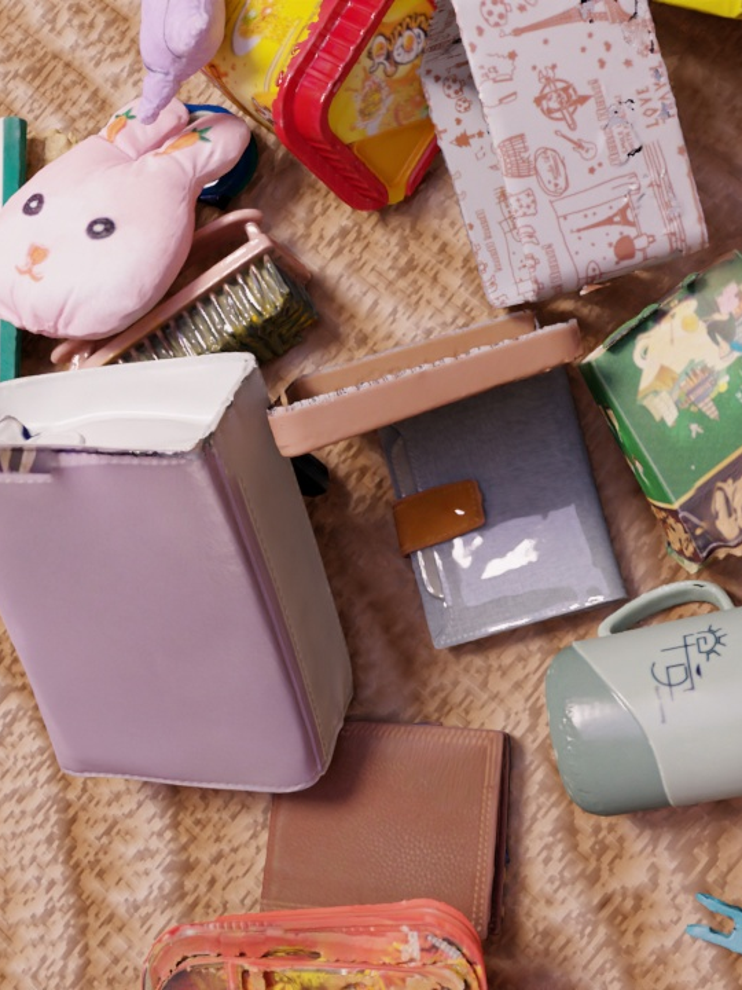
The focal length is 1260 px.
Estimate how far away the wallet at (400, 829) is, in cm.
62.6
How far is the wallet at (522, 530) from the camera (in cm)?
63.7
